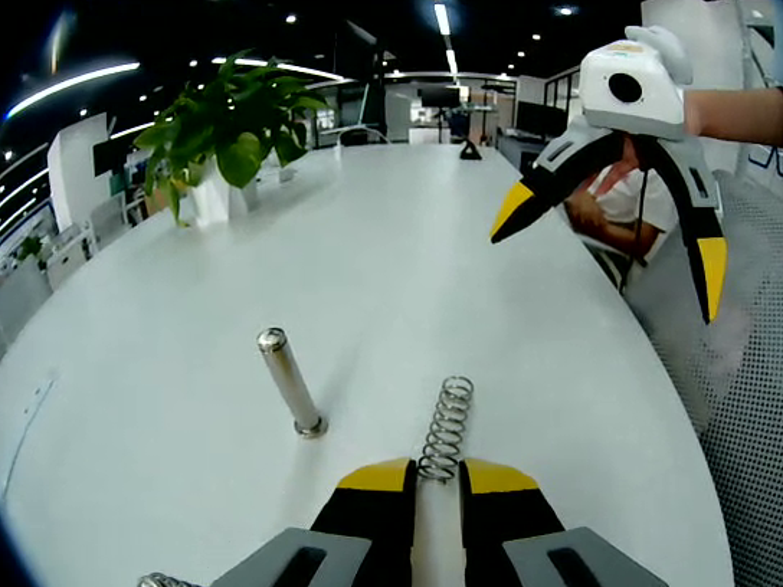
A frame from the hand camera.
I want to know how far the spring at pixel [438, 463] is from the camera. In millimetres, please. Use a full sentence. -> The spring at pixel [438, 463] lies at roughly 122 mm from the camera.
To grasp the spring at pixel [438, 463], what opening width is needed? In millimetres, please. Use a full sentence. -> The spring at pixel [438, 463] measures 16 mm across.
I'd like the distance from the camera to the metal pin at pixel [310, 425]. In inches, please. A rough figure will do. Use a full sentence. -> Measured from the camera, the metal pin at pixel [310, 425] is 5 in away.
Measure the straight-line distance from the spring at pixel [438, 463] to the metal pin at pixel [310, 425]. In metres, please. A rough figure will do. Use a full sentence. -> Taking depth into account, the spring at pixel [438, 463] and the metal pin at pixel [310, 425] are 0.06 m apart.
